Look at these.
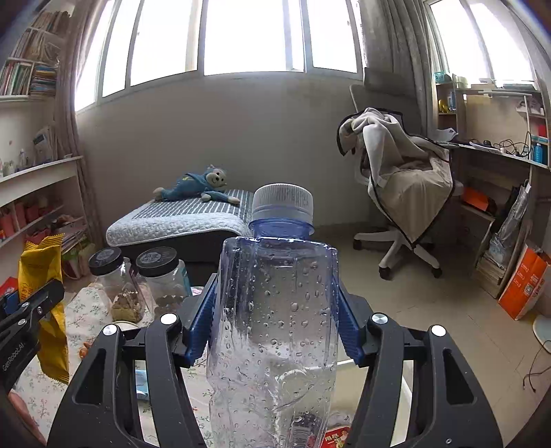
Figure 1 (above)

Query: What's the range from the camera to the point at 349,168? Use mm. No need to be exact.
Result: It's about 1267 millimetres away.
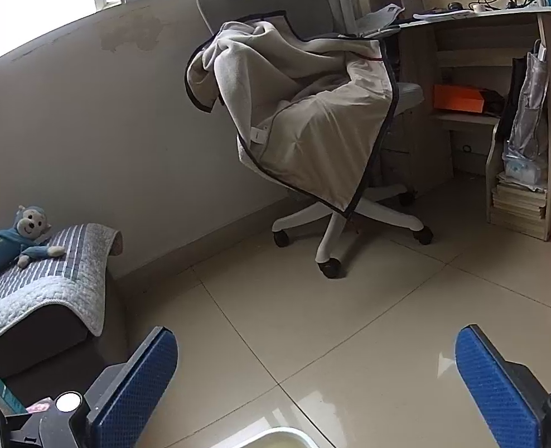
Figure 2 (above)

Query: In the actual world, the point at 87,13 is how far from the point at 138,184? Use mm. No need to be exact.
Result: Somewhere around 717 millimetres.
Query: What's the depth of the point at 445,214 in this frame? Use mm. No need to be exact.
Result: Somewhere near 1164 millimetres.
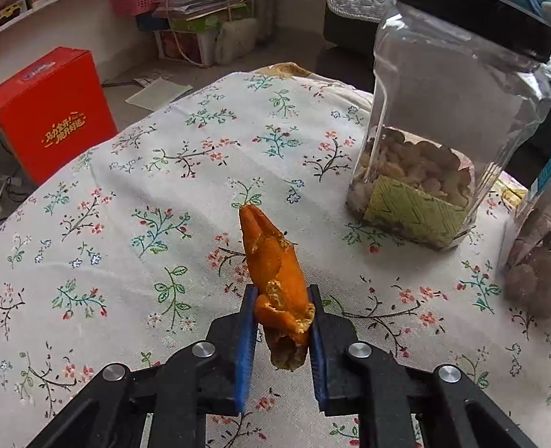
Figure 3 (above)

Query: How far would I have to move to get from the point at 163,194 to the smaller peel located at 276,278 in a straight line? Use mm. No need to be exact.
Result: ~147 millimetres
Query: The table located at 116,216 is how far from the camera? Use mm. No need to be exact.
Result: I'd estimate 209 millimetres.
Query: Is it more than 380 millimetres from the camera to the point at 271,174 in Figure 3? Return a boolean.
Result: false
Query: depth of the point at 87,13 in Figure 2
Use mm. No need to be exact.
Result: Roughly 978 millimetres.
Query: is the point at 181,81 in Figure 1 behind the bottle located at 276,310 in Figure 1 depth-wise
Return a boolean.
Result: true
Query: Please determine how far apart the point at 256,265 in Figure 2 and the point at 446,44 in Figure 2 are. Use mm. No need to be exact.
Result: Looks like 1177 millimetres.
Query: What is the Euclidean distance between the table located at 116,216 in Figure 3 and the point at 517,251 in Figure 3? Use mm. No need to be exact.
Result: Around 299 millimetres.
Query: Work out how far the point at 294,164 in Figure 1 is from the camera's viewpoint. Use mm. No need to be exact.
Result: I'd say 1218 millimetres.
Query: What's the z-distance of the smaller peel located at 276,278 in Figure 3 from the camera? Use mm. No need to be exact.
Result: 109 millimetres, roughly.
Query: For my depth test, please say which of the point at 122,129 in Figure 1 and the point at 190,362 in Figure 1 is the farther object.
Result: The point at 122,129 in Figure 1 is more distant.
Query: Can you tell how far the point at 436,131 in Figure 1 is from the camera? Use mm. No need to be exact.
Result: About 1043 millimetres from the camera.
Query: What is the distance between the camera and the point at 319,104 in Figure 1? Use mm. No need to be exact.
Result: It's 1102 millimetres away.
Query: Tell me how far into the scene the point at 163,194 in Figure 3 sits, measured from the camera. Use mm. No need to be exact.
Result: The depth is 218 millimetres.
